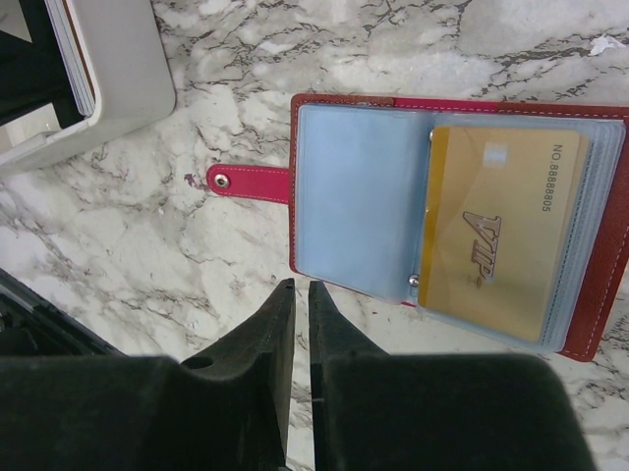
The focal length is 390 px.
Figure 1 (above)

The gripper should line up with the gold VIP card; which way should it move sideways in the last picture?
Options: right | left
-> right
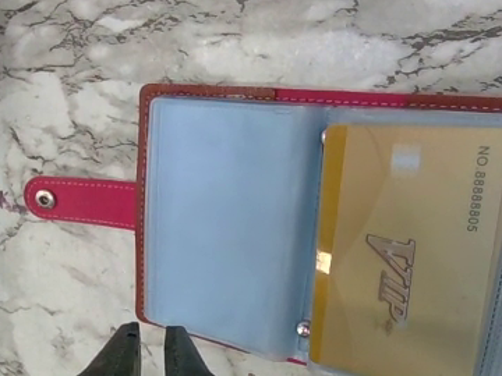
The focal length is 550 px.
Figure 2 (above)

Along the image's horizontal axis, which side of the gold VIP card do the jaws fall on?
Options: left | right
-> left
